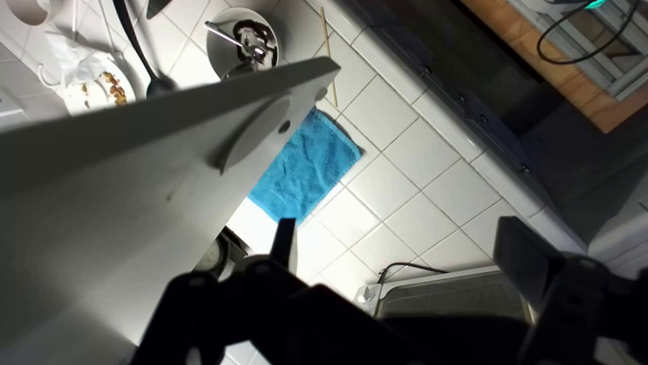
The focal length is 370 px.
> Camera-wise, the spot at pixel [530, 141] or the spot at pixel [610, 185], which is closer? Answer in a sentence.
Of the spot at pixel [530, 141] and the spot at pixel [610, 185], the shallower in depth is the spot at pixel [610, 185].
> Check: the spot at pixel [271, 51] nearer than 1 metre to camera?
Yes
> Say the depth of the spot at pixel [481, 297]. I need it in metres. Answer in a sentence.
The camera sees the spot at pixel [481, 297] at a depth of 0.692 metres.
